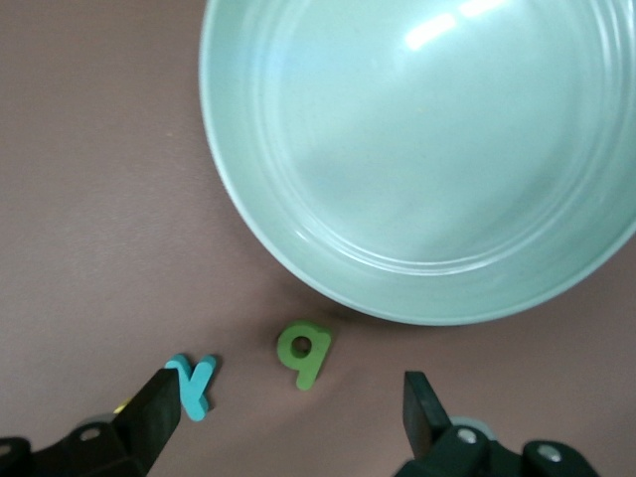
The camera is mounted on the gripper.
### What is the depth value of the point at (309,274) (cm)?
Roughly 16.2 centimetres from the viewpoint.

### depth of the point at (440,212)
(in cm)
Roughly 18.1 centimetres from the viewpoint.

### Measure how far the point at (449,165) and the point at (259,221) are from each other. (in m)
It comes to 0.091 metres.

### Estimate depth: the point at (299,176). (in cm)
About 17.5 centimetres.

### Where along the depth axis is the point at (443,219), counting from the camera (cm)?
Looks like 18.1 centimetres.

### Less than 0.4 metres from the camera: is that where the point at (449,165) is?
yes

